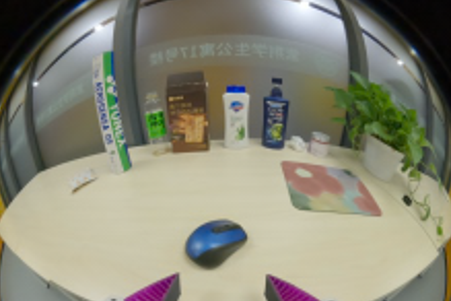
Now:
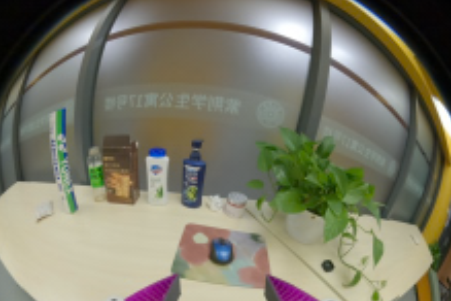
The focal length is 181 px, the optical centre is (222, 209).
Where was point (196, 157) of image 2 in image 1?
[278, 94]
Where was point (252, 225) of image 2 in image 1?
[339, 163]
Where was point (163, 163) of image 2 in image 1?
[244, 99]
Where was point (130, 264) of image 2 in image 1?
[238, 204]
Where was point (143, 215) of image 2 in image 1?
[225, 158]
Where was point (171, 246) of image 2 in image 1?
[278, 181]
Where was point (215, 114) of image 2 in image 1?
[277, 61]
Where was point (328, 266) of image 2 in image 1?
[407, 201]
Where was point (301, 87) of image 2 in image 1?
[344, 44]
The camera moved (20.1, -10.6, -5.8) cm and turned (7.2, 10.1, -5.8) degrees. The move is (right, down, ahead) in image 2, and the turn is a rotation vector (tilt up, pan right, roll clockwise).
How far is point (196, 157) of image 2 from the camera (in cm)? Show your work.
Same point in image 1: (278, 94)
Lens distortion: too large to triangulate
Depth by eye ≈ 56.2 cm
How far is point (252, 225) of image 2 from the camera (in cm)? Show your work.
Same point in image 1: (339, 163)
Lens distortion: too large to triangulate
Depth by eye ≈ 61.8 cm
